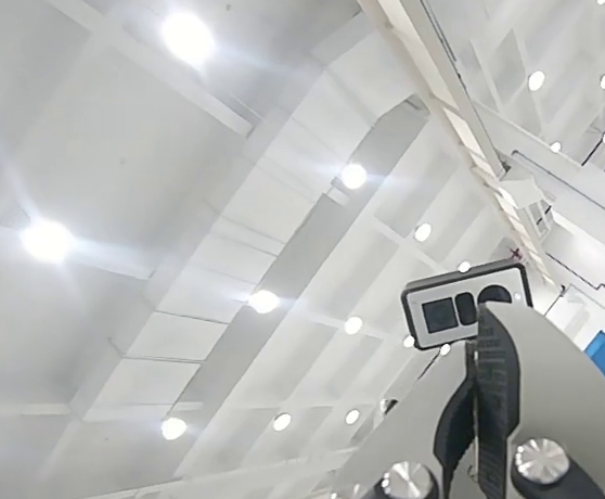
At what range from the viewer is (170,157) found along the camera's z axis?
10.602 feet

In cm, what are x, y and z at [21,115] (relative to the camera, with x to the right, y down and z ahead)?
(-119.4, -57.1, 275.3)

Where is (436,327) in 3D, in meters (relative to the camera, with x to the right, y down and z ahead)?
(0.071, 0.039, 0.265)

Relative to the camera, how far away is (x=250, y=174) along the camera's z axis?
336.1 cm

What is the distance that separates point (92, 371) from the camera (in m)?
3.68

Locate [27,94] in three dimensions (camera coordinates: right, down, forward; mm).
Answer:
(-1153, -654, 2728)

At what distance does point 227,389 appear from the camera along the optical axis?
4.32 metres

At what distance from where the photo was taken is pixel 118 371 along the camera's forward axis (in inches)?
142.88

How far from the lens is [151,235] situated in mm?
3402

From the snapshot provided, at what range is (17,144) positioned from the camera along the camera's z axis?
280.3cm

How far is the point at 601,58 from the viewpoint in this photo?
16.224 ft

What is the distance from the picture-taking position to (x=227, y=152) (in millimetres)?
3399
